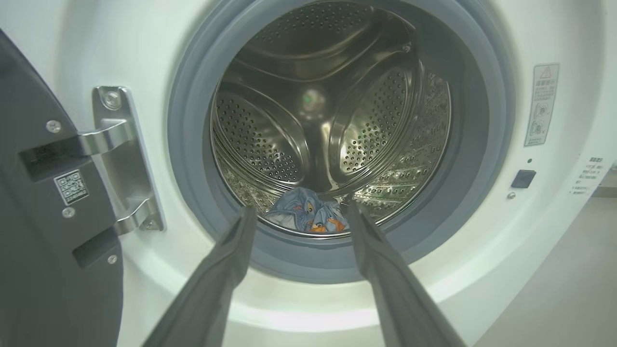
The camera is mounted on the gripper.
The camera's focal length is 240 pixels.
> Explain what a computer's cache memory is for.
It keeps frequently used data close to the processor so it can be reached faster.
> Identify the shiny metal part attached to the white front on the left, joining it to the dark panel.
A door hinge
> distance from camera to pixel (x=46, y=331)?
139 mm
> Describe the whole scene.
A white front-loading washing machine stands with its dark door swung open to the left, showing a shiny perforated metal interior. A small crumpled piece of blue fabric with orange patches lies at the bottom inside. Two dark gripper fingers reach in from the lower edge of the view.
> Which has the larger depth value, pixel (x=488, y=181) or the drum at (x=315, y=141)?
The drum at (x=315, y=141)
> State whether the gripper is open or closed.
Open
